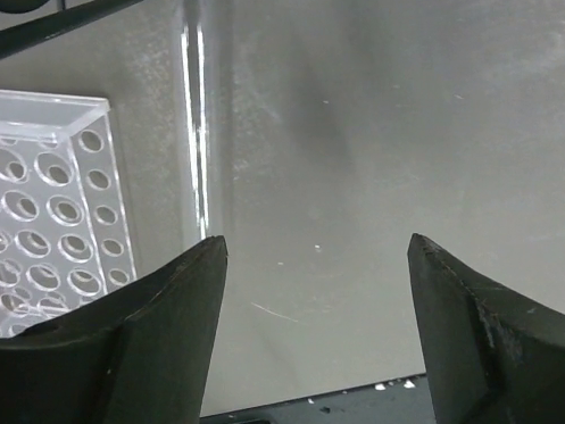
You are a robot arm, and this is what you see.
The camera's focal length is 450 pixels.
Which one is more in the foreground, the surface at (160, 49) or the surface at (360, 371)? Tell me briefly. The surface at (160, 49) sits closer.
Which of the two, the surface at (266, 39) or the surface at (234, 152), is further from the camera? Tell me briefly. The surface at (234, 152), by depth.
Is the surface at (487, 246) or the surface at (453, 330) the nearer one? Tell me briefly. Should be the surface at (453, 330).
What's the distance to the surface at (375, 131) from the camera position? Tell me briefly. The camera is 0.18 m from the surface at (375, 131).
